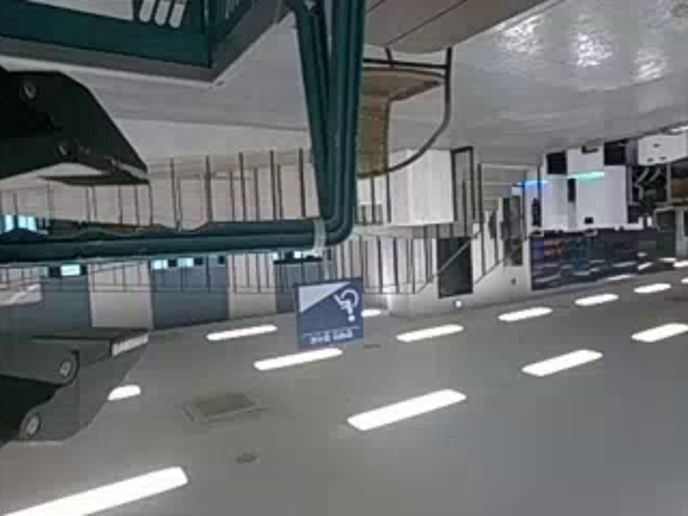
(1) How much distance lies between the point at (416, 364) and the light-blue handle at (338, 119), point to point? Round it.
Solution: About 18 ft
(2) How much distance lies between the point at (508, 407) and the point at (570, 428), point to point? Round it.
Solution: About 2 ft
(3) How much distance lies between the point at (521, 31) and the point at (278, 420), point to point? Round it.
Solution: About 12 ft
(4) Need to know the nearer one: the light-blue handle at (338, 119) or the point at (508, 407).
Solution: The light-blue handle at (338, 119)
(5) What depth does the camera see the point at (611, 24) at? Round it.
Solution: About 8 ft
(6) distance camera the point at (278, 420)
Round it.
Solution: About 14 ft
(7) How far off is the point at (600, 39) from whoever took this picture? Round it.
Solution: About 8 ft
